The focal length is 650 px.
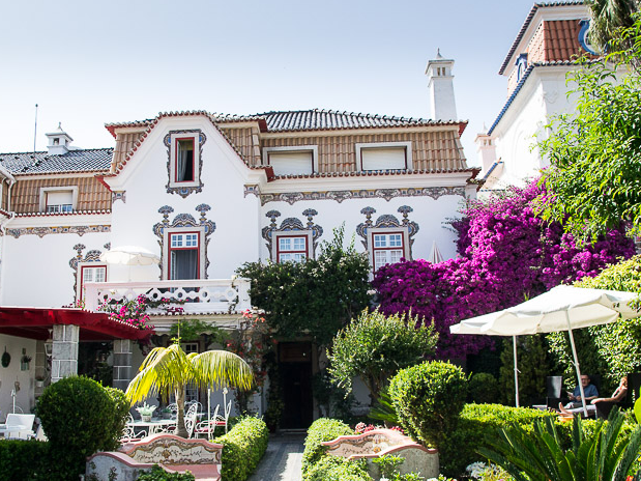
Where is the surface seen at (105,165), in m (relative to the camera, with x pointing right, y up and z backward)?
(-7.91, 2.76, -23.44)

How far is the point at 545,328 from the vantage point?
11.8 metres

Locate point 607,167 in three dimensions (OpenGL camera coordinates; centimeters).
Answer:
(393, 100, -926)

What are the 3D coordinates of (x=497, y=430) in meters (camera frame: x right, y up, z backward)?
(2.46, -2.65, -9.21)

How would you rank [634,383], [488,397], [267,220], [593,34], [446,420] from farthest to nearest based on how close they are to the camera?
[267,220], [488,397], [593,34], [634,383], [446,420]

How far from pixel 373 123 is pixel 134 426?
12994 mm

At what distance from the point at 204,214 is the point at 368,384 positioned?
848 cm

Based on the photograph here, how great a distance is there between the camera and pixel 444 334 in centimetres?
1869

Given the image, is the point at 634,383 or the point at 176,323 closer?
the point at 634,383

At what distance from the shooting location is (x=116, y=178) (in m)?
20.6

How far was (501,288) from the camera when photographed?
723 inches

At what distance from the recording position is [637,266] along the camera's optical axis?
11.5 meters

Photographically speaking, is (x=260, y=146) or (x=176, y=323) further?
(x=260, y=146)

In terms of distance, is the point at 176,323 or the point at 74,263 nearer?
the point at 176,323

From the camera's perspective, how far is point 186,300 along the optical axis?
18.2 meters

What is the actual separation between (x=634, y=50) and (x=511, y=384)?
8947 mm

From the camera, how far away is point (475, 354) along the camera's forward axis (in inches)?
734

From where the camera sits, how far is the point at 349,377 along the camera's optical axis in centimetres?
1493

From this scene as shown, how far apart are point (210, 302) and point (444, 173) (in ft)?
27.7

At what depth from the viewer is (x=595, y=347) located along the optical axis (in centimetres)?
1442

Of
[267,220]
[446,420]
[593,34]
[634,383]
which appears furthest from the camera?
[267,220]

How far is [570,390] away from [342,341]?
5121mm

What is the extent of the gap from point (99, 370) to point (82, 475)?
10231mm
